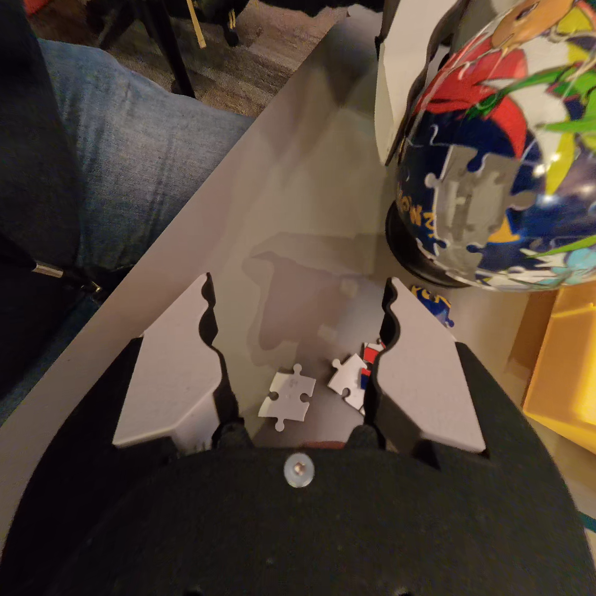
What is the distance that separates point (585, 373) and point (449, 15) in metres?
0.18

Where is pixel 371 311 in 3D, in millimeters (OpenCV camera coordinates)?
(52, 9, 178)

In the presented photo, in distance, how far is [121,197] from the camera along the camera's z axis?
0.847 ft

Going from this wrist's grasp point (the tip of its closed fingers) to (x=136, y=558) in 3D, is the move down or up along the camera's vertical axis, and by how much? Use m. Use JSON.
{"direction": "down", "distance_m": 0.056}

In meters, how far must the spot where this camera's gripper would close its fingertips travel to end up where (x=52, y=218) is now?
0.21

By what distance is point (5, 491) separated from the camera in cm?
14.2

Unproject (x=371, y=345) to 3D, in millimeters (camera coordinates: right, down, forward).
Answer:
(49, 32, 168)

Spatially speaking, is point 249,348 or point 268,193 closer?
point 249,348

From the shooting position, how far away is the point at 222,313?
175 mm

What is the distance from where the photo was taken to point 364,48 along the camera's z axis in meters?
0.26

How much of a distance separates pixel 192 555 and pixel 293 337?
133mm

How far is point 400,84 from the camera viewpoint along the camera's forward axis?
0.13m

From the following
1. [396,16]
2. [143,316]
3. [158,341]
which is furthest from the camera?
[143,316]

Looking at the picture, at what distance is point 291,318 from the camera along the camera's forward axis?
6.89 inches

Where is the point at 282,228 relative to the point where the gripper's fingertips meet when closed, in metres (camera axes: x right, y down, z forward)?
(-0.012, -0.039, 0.042)

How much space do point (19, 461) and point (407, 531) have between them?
0.709 feet

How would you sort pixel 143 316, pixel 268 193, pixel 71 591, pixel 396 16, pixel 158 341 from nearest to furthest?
pixel 71 591, pixel 158 341, pixel 396 16, pixel 143 316, pixel 268 193

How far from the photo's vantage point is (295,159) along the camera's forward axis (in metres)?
0.21

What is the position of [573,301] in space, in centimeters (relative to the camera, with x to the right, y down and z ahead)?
(16.0, 0.2, 14.5)

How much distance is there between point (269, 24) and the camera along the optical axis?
50.82 inches

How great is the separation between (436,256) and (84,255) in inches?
12.90

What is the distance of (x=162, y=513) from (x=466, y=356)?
3.48 inches

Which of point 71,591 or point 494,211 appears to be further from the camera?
point 494,211

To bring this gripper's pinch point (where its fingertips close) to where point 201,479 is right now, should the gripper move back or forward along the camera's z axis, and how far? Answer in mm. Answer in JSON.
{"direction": "back", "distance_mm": 105}

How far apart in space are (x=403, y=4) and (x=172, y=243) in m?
0.19

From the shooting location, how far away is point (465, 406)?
0.216ft

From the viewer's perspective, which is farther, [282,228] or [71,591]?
[282,228]
